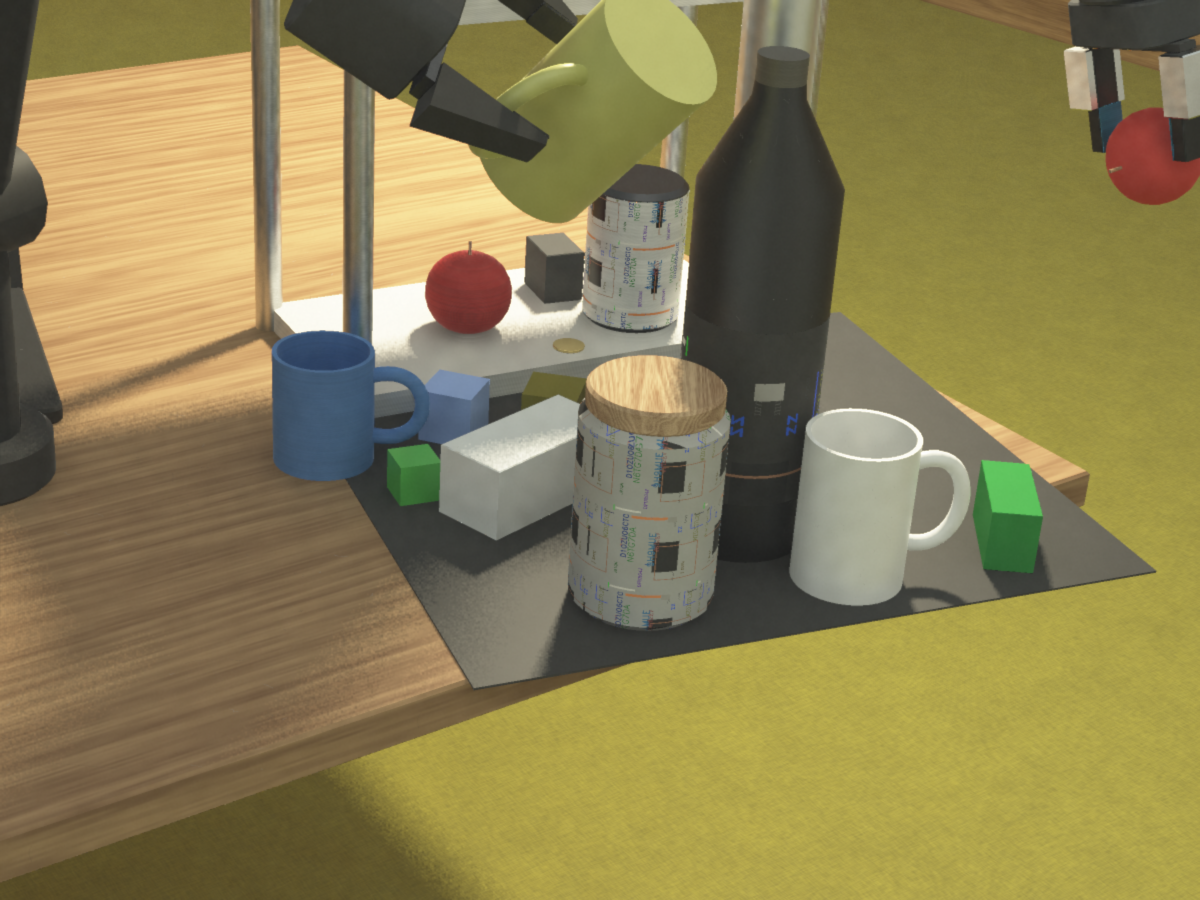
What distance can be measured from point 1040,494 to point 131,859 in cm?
106.8

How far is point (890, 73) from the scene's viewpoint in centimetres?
465.2

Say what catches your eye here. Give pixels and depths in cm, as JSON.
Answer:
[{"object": "coin", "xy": [568, 345], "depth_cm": 150.8}, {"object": "block", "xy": [511, 469], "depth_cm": 127.0}]

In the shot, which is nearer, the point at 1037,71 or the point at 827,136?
the point at 827,136

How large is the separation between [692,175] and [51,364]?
2.58m

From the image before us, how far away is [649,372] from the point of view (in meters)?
1.18

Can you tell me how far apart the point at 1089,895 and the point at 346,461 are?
1.08 metres

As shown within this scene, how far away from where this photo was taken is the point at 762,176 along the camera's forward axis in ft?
3.85

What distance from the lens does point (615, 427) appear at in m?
1.15

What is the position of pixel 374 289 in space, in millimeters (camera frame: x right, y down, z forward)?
(-179, -127, 1634)

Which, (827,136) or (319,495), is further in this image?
(827,136)

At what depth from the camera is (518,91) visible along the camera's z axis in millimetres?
966

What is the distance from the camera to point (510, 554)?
1.27 m

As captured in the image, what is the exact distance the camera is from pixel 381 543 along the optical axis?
1275 millimetres

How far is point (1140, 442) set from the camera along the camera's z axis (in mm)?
3017

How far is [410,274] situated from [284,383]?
1.202 ft

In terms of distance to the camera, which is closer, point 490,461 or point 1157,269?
point 490,461

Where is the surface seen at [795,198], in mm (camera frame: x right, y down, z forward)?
(112, -144, 1174)
